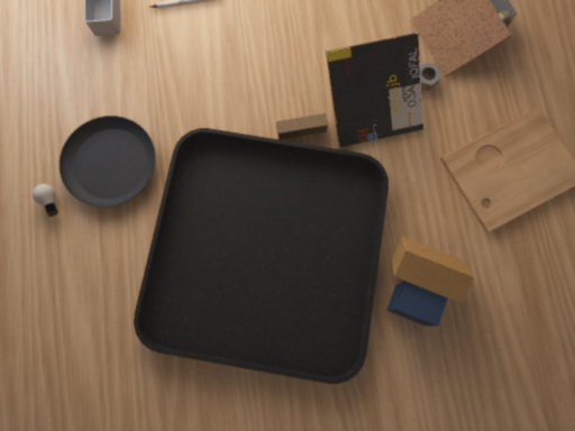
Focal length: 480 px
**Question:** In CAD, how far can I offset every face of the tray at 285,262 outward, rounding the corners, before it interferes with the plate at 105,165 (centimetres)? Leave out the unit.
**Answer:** 2.3

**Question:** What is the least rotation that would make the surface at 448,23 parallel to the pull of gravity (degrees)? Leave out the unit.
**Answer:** 63

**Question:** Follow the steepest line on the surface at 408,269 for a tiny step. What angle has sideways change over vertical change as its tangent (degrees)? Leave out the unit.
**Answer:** 64

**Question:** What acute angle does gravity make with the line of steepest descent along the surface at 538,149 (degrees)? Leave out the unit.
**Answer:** 90

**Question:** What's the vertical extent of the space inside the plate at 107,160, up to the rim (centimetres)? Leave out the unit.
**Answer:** 1.3

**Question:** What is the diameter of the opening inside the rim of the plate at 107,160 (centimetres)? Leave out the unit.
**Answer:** 12.9

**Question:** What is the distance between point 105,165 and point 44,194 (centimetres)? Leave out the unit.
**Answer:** 8.6

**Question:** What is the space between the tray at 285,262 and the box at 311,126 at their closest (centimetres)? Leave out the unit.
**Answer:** 0.9

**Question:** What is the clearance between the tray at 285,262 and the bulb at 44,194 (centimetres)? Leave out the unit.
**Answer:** 13.7

